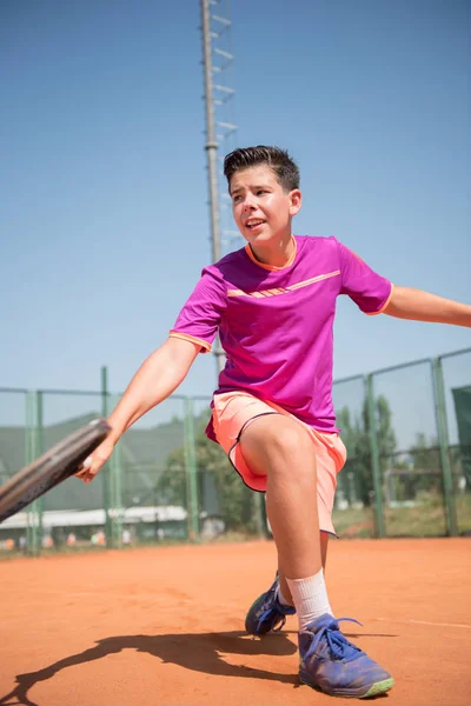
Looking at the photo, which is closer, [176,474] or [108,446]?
[108,446]

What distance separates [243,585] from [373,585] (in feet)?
3.59

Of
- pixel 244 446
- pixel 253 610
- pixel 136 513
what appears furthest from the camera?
pixel 136 513

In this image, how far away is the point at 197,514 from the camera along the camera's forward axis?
15438 mm

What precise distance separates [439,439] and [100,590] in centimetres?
771

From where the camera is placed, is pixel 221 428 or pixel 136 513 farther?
pixel 136 513

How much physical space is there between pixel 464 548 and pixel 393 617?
5.69m

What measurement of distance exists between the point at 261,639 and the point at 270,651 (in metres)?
0.28

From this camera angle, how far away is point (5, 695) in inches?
101

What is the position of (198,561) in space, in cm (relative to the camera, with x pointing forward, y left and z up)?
(948, 47, -268)

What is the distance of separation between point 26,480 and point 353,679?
123 cm

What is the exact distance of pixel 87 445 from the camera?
2.15m

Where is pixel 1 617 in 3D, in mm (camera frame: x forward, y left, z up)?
(4348, 1373, -1553)

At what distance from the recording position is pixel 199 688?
2.58 meters

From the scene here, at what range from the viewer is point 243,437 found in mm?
2838

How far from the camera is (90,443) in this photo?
215cm

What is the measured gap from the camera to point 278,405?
3.11 metres

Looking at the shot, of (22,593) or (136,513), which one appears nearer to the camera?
(22,593)

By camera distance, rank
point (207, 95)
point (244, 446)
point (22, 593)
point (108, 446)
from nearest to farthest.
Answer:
1. point (108, 446)
2. point (244, 446)
3. point (22, 593)
4. point (207, 95)

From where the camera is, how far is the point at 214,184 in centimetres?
1859

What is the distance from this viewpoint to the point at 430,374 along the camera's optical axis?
12.5 meters

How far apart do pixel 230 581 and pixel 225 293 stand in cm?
378

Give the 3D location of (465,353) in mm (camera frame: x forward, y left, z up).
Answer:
(11969, -3722, -10)
